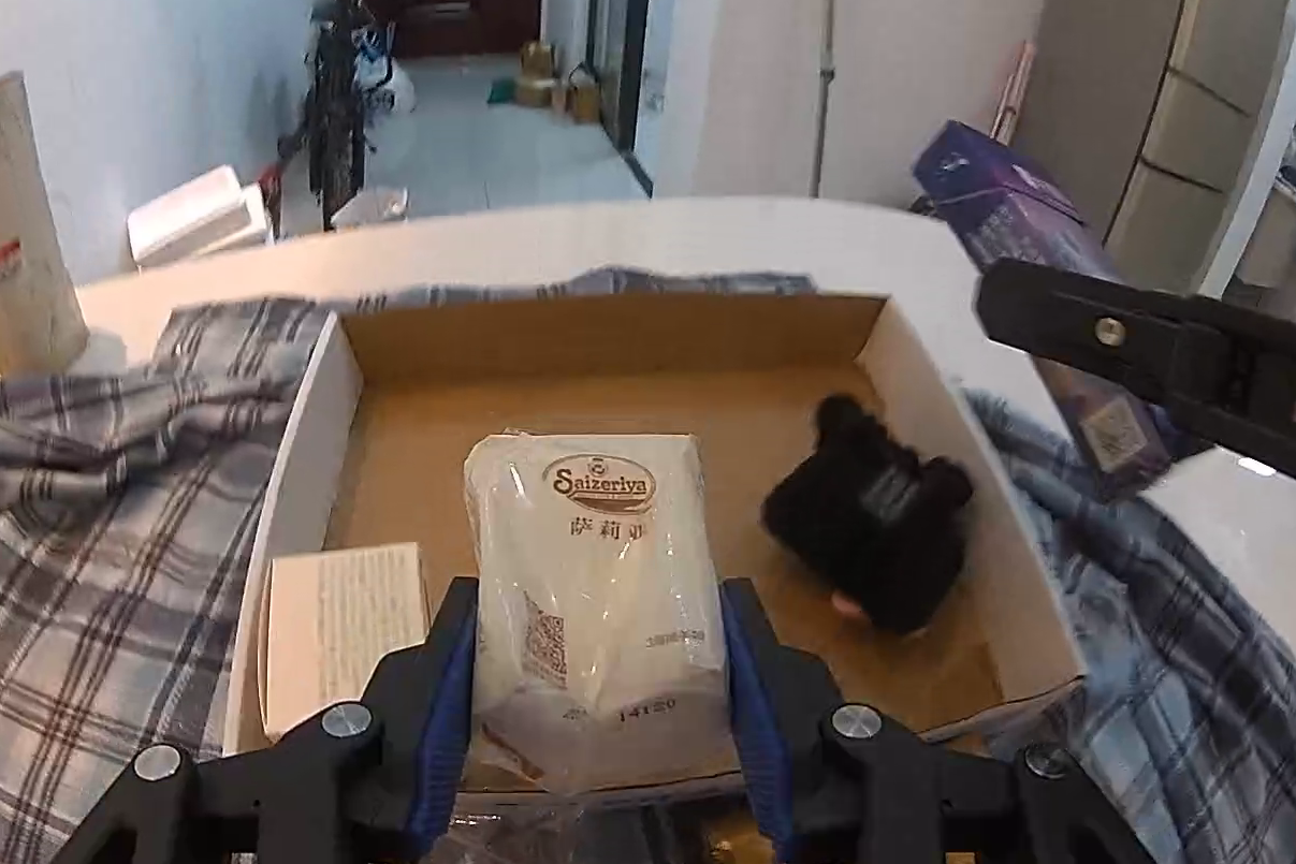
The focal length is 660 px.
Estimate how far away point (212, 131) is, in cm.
148.8
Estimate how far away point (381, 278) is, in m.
0.35
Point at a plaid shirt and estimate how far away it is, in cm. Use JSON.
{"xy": [81, 565], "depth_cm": 19.7}
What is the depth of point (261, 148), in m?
1.95
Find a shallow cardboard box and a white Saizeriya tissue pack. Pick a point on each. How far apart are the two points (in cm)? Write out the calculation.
Shallow cardboard box: at (397, 395), depth ~ 26.9 cm
White Saizeriya tissue pack: at (600, 676), depth ~ 9.8 cm
Offset across the image ~ 10.1 cm
Depth offset = 26.9 - 9.8 = 17.1 cm
Total distance = sqrt(offset across the image**2 + depth offset**2) = sqrt(10.1**2 + 17.1**2) = 19.9 cm
